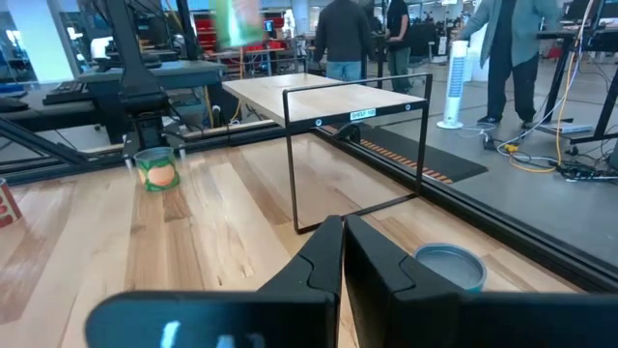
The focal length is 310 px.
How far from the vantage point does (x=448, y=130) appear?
2910 mm

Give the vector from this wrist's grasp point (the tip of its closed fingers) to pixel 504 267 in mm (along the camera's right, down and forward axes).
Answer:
(194, 79, 218)

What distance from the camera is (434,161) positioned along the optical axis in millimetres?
2293

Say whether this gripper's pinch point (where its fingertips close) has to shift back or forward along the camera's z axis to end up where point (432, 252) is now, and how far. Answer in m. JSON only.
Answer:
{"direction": "forward", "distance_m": 0.210}

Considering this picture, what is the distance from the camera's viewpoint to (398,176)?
530 millimetres

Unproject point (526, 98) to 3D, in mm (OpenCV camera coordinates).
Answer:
(1777, -643, 2540)

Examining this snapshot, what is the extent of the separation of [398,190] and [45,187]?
0.643m

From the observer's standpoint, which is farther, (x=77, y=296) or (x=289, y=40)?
(x=289, y=40)

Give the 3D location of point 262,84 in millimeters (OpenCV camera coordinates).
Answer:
(-100, -179, 609)

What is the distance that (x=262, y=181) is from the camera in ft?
1.811

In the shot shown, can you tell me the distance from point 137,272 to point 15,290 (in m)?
0.125

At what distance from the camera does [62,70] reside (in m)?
3.269

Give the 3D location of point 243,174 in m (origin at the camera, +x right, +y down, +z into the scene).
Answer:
(-0.130, -0.002, 0.581)

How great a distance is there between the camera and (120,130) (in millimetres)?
1026

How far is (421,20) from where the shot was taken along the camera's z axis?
352.9 centimetres

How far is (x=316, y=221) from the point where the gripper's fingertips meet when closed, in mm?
326

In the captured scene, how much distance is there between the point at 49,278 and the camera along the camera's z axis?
347 millimetres

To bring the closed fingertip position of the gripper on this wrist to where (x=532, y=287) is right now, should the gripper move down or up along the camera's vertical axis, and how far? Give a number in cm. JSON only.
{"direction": "down", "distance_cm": 9.2}

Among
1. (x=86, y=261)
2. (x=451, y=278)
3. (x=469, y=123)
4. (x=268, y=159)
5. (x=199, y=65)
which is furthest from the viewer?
(x=469, y=123)

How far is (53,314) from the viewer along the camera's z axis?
0.301 meters

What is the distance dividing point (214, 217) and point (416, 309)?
1.422 ft

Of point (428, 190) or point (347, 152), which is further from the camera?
point (347, 152)

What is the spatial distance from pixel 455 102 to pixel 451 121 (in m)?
0.176

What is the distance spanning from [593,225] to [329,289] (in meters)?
2.026

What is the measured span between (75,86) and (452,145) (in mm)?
2489

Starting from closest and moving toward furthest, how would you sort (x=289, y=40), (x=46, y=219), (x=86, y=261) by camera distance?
(x=86, y=261)
(x=46, y=219)
(x=289, y=40)

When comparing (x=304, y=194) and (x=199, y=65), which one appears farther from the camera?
(x=199, y=65)
